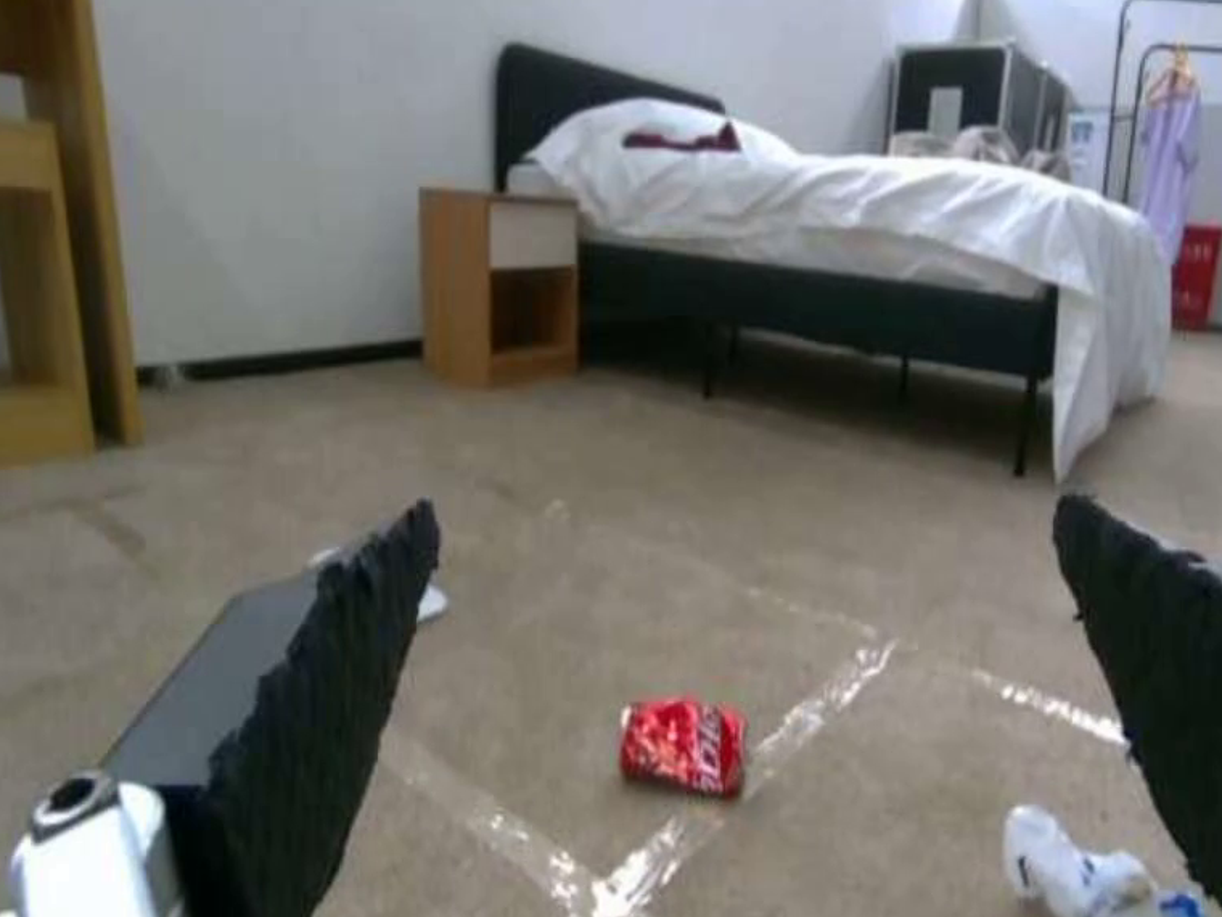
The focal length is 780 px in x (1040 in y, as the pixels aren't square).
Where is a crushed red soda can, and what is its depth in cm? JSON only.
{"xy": [679, 740], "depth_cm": 82.5}
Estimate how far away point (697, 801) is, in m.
0.80
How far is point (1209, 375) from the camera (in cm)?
357.1
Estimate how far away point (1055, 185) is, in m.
1.86
